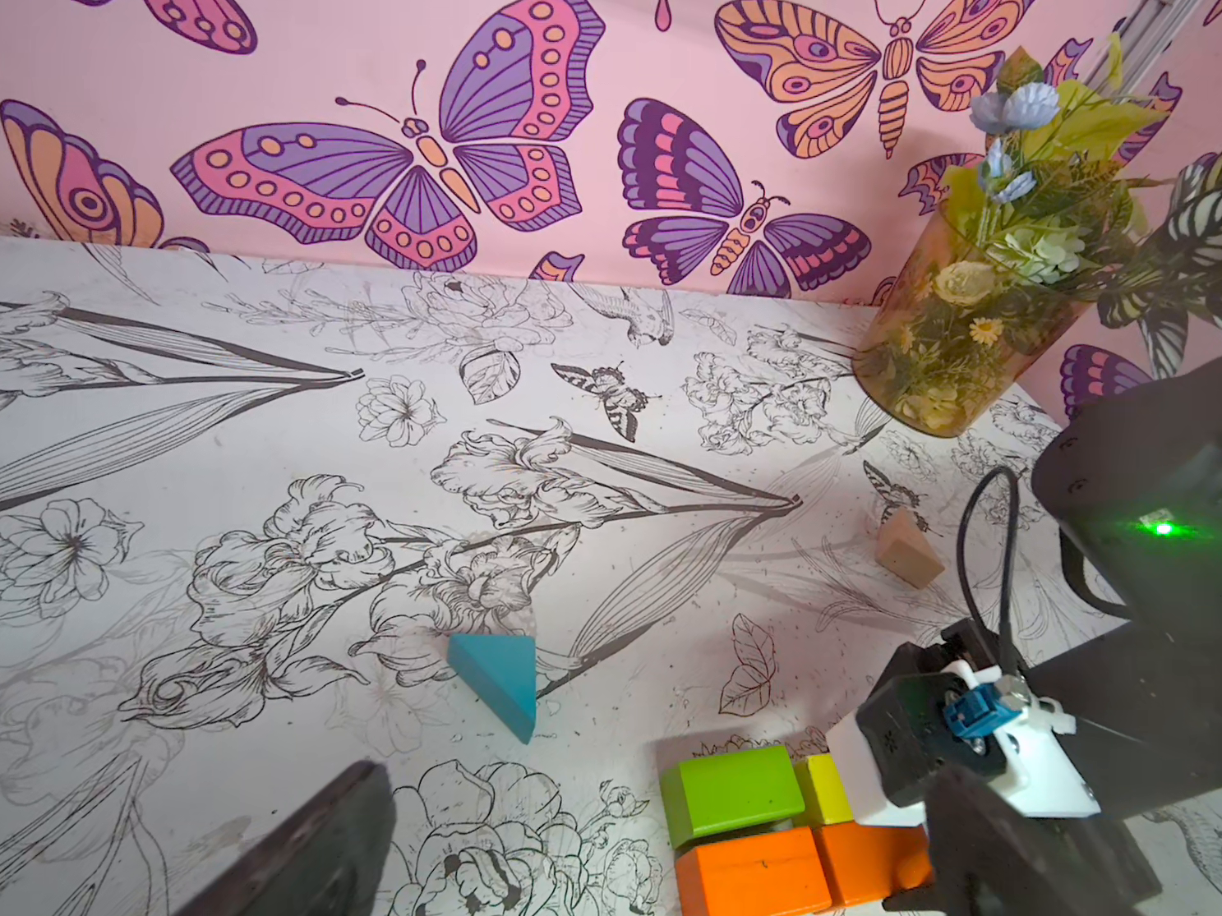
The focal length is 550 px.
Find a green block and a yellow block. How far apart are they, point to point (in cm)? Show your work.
Green block: at (729, 792), depth ≈ 26.0 cm
Yellow block: at (828, 809), depth ≈ 27.1 cm
Gap across the image ≈ 5.2 cm
Depth gap = 27.1 - 26.0 = 1.1 cm
Distance = √(gap across the image² + depth gap²) = √(5.2² + 1.1²) = 5.3 cm
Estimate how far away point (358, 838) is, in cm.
8.5
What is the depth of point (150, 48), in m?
0.356
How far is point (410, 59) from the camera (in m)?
0.411
